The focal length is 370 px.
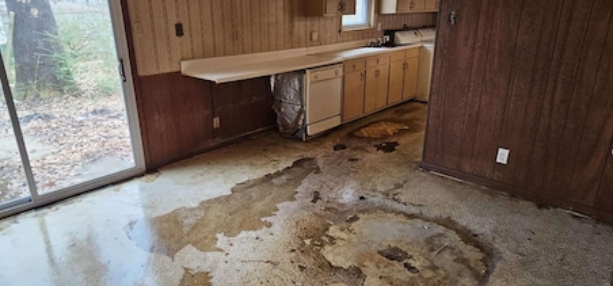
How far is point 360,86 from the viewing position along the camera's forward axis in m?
4.62

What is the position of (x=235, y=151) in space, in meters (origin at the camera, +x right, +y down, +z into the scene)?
(-0.77, 0.08, 3.84)

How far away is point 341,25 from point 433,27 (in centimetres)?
251

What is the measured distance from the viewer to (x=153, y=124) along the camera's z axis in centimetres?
324

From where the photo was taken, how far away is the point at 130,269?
6.76ft

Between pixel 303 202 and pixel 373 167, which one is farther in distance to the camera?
pixel 373 167

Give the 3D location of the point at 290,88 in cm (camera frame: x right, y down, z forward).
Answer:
(-19, -60, 402)

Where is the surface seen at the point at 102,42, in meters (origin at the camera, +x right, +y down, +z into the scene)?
(-1.66, -0.81, 2.77)

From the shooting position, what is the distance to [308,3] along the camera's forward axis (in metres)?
4.30

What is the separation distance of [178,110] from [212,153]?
23.5 inches

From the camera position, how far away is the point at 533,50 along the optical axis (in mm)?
2685

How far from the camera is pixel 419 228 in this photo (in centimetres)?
256

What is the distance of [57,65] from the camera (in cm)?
259

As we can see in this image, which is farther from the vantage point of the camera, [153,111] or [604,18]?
[153,111]

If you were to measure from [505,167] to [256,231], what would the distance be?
1976 millimetres

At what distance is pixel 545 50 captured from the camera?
2.65 m

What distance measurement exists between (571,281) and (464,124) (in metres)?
1.33

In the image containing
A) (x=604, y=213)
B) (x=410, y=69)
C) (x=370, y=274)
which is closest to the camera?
(x=370, y=274)

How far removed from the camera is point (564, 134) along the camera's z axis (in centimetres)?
274

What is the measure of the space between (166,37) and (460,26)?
7.93 ft

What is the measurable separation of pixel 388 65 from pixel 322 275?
358cm

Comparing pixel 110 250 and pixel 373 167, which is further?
pixel 373 167

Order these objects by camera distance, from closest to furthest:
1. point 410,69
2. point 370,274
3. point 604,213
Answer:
1. point 370,274
2. point 604,213
3. point 410,69
